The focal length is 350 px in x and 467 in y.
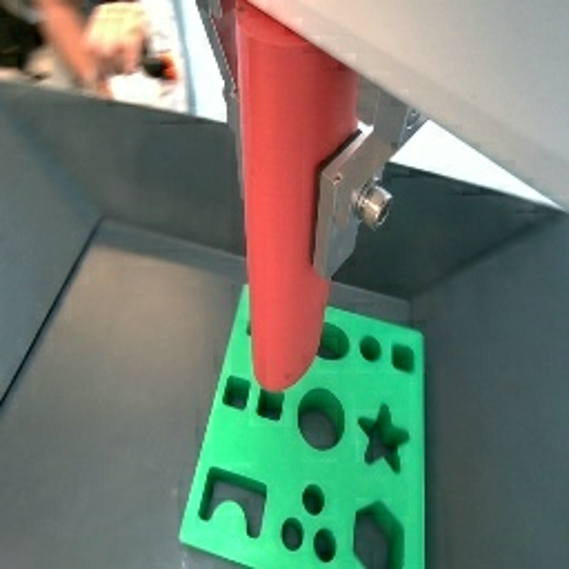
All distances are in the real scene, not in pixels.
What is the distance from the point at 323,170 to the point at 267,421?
292mm

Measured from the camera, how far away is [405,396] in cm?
39.4

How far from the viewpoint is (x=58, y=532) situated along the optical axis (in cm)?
36.7

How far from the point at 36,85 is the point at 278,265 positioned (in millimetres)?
475

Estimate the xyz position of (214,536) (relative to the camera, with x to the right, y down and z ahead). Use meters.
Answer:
(-0.060, 0.180, 0.327)

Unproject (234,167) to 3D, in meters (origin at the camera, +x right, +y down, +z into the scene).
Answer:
(-0.058, -0.118, 0.465)

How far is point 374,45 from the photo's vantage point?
7.7 centimetres

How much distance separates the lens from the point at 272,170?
0.12 metres

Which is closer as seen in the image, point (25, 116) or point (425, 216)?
point (425, 216)

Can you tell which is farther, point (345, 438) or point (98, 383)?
point (98, 383)

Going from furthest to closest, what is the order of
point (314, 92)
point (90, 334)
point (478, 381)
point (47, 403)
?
point (90, 334), point (47, 403), point (478, 381), point (314, 92)

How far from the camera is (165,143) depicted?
1.511ft

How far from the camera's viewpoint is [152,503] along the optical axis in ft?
1.25

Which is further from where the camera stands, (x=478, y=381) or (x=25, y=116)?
(x=25, y=116)

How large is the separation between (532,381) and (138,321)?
468mm

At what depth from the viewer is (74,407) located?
424 mm

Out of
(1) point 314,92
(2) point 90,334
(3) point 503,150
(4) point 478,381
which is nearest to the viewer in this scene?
(3) point 503,150

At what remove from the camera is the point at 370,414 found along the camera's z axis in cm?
38.3

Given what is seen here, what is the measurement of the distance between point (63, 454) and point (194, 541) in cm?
19.0

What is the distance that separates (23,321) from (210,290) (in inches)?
9.56

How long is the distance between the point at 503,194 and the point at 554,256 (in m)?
0.07

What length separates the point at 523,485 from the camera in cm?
31.5

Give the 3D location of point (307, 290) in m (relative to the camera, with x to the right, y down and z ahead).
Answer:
(0.013, 0.002, 0.156)
